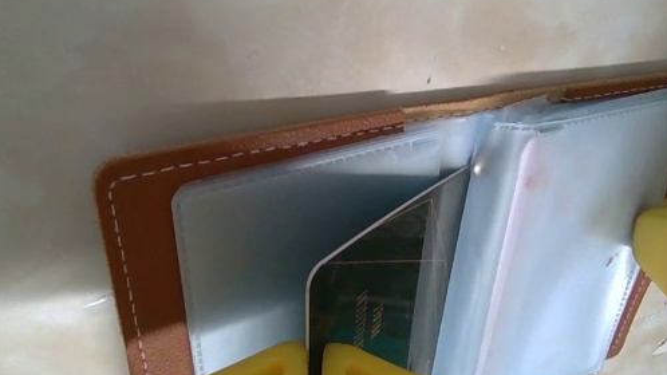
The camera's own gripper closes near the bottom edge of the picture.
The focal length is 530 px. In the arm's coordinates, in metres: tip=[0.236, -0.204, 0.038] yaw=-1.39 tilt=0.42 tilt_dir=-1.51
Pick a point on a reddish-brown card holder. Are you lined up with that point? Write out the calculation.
Reddish-brown card holder: at (141, 255)
Spot straight below the gripper: (279, 305)
Offset right in the picture ≈ -0.024 m
Offset up in the picture ≈ 0.019 m
Picture right, in the arm's axes = (cos(yaw), sin(yaw)) = (cos(-1.39), sin(-1.39)) = (0.180, -0.984)
Picture up, in the arm's axes = (-sin(yaw), cos(yaw)) = (0.984, 0.180)
Move = offset right × picture right + offset up × picture up = -0.024 × (0.180, -0.984) + 0.019 × (0.984, 0.180) = (0.014, 0.027) m
Goal = tip + move = (0.236, -0.204) + (0.014, 0.027) = (0.250, -0.177) m
Length of the move = √(0.014² + 0.027²) = 0.030 m
Lined up (within 0.02 m)? 0.030 ≥ 0.02, so no
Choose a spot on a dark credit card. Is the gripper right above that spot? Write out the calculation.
Dark credit card: at (385, 277)
Spot straight below the gripper: (279, 305)
Offset right in the picture ≈ 0.020 m
Offset up in the picture ≈ 0.006 m
Picture right, in the arm's axes = (cos(yaw), sin(yaw)) = (cos(-1.39), sin(-1.39)) = (0.180, -0.984)
Picture up, in the arm's axes = (-sin(yaw), cos(yaw)) = (0.984, 0.180)
Move = offset right × picture right + offset up × picture up = 0.020 × (0.180, -0.984) + 0.006 × (0.984, 0.180) = (0.010, -0.019) m
Goal = tip + move = (0.236, -0.204) + (0.010, -0.019) = (0.246, -0.223) m
Length of the move = √(0.010² + (-0.019)²) = 0.021 m
Lined up (within 0.02 m)? 0.021 ≥ 0.02, so no
